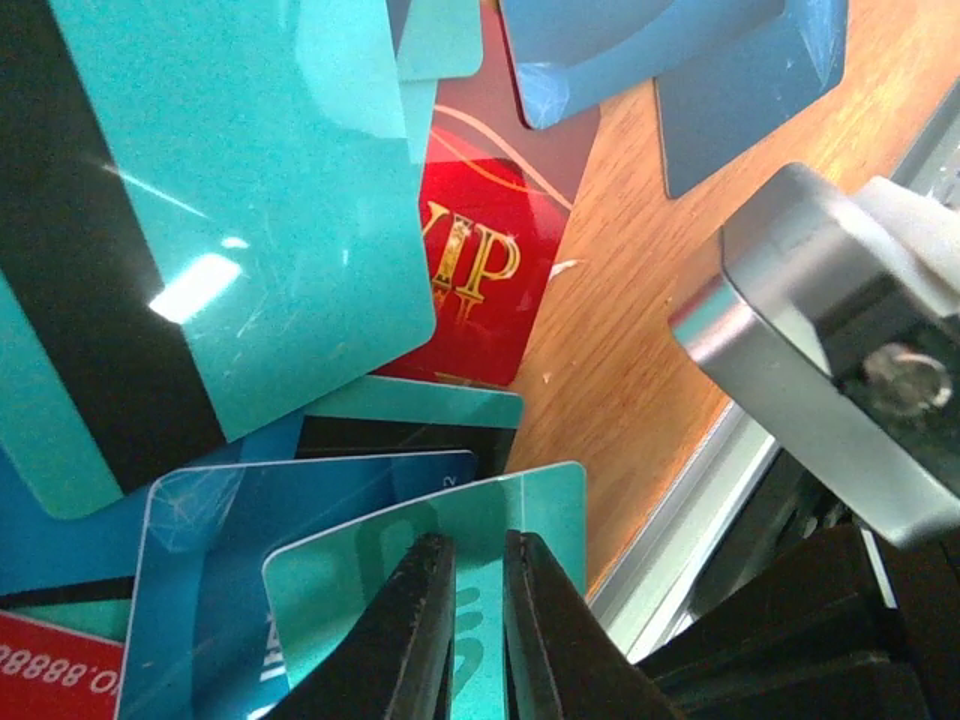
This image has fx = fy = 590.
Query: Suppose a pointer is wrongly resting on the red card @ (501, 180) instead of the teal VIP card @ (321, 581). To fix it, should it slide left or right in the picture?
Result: left
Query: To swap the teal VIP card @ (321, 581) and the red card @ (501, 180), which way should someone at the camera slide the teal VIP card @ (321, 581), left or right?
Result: right
